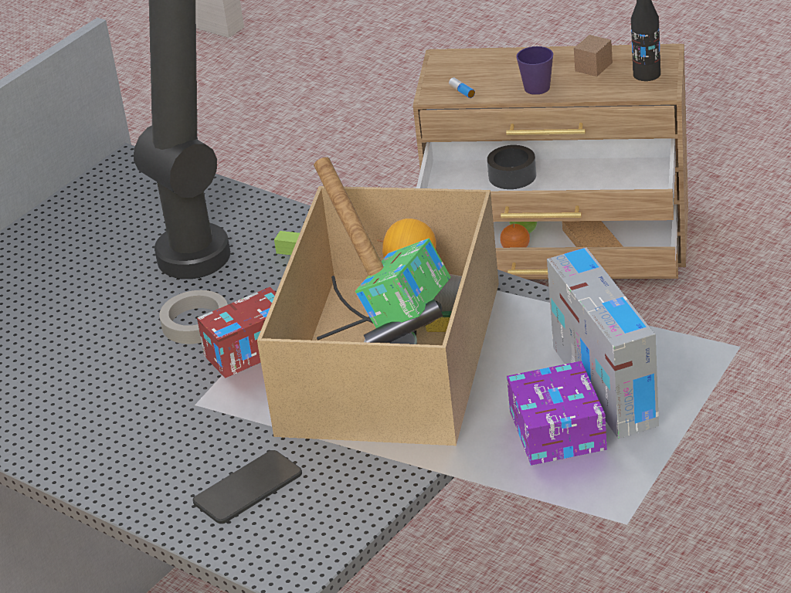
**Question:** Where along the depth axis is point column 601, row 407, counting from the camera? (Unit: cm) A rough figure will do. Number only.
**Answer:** 287

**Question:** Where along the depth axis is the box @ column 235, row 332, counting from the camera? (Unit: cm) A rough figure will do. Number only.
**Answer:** 308

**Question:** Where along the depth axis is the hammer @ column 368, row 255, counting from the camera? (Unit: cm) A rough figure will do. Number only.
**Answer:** 298

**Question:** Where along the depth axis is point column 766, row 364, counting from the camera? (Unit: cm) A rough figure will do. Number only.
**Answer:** 448

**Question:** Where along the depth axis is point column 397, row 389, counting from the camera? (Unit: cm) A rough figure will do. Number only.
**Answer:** 290

